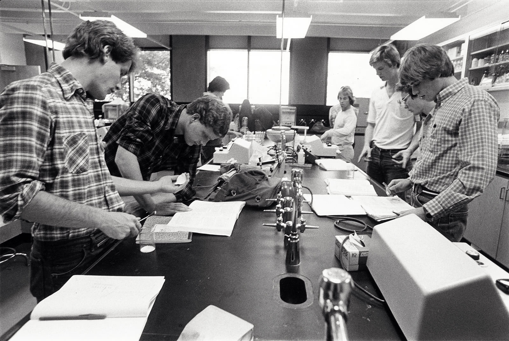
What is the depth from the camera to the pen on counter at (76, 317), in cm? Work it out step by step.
Edge pixels: (39, 317), (106, 316)
Actual size across the view ≈ 15.9 cm
Apparent size = √((106 - 39)² + (317 - 316)²) = 67 px
Focal length ≈ 320 px
Depth = focal length × actual size / apparent size = 320 × 15.9 / 67 = 75.9 cm
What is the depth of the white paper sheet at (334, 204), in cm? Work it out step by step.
Edge pixels: (303, 195), (365, 214)
Actual size across the view ≈ 34.8 cm
Apparent size = √((365 - 303)² + (214 - 195)²) = 65 px
Depth = focal length × actual size / apparent size = 320 × 34.8 / 65 = 171.3 cm
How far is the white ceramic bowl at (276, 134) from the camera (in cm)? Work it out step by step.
Edge pixels: (266, 133), (295, 132)
Actual size across the view ≈ 29.4 cm
Apparent size = √((295 - 266)² + (133 - 132)²) = 29 px
Depth = focal length × actual size / apparent size = 320 × 29.4 / 29 = 324.4 cm
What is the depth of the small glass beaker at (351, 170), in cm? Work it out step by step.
Edge pixels: (350, 162), (350, 179)
Actual size across the view ≈ 14.2 cm
Apparent size = 179 - 162 = 17 px
Depth = focal length × actual size / apparent size = 320 × 14.2 / 17 = 267.3 cm
